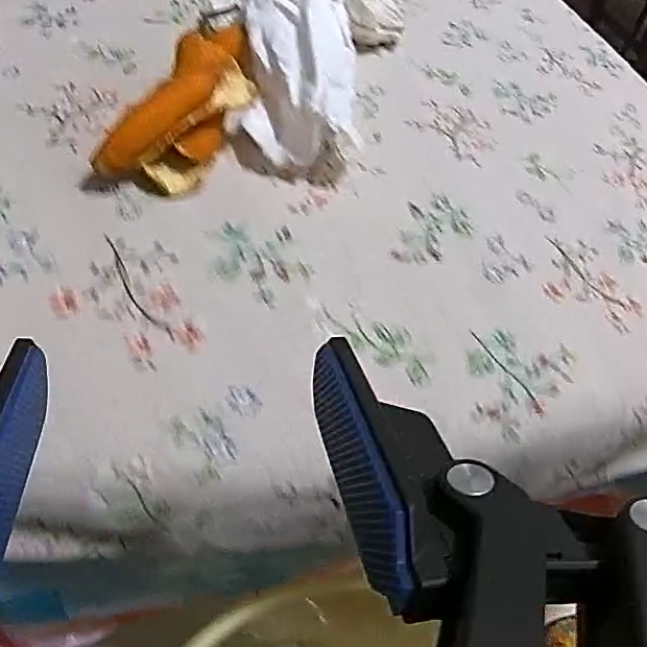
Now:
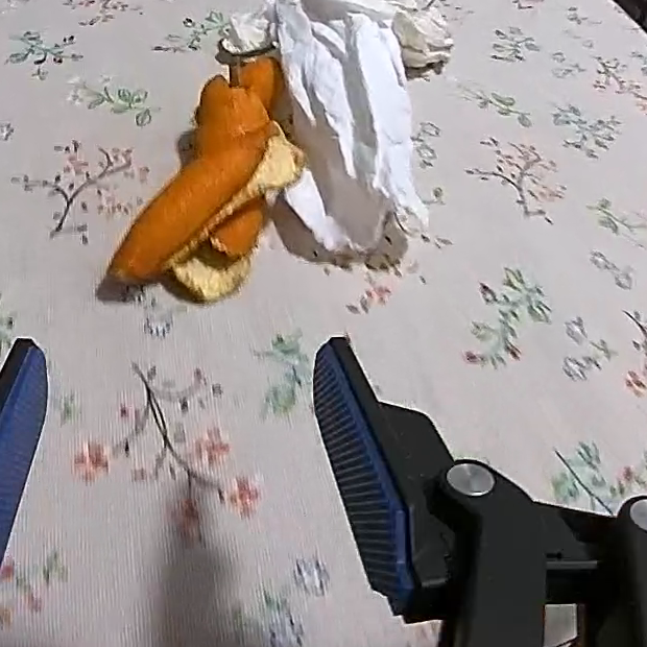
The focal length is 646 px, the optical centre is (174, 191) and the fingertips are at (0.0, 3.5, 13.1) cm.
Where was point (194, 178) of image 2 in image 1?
[164, 95]
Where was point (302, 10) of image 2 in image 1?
out of view
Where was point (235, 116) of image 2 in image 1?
[201, 55]
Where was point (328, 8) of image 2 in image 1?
out of view
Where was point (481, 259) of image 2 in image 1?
[412, 186]
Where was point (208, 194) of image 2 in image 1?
[173, 104]
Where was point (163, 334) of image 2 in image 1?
[132, 217]
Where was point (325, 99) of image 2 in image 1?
[278, 51]
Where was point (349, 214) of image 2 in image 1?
[294, 140]
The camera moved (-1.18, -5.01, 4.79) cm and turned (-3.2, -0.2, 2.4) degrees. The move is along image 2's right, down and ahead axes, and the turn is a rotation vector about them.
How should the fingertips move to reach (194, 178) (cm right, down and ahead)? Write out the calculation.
In image 1: (164, 95)
Lens distortion: small
With the camera's turn undone = (164, 95) rotated by (3.2, 0.2, -2.4) degrees = (161, 58)
Parallax in y = 58 - 178 = -120 px
Pixels from centre = 58 - 191 = -133 px
Depth = (focal length * move down - pixels from centre * move ahead) / parallax = (646 * (-5.01) - (-133) * 4.79) / (-120) = (-3236.46 - (-637.07)) / (-120) = -2599.39 / (-120) = 21.7 cm
Right of the camera = (x - centre x) * depth / focal length = (194 - 174) * 21.7 / 646 = 0.7 cm
Down from the camera = (y - centre y) * depth / focal length = (178 - 191) * 21.7 / 646 = -0.4 cm
From the fingertips = (right, down, depth) - fingertips = (0.7, -0.4, 21.7) - (0.0, 3.5, 13.1) = (0.7, -3.9, 8.6) cm
If I closed now, would that point be between the fingertips? no
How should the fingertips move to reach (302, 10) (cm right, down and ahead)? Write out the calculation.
In image 1: out of view, so can't triangulate
Estimated depth ~ 28.7 cm
Right of the camera ~ 5.9 cm
Down from the camera ~ -8.4 cm
From the fingertips = (right, down, depth) - fingertips = (5.9, -8.4, 28.7) - (0.0, 3.5, 13.1) = (5.9, -11.9, 15.6) cm
If I closed now, would that point be between the fingertips? no
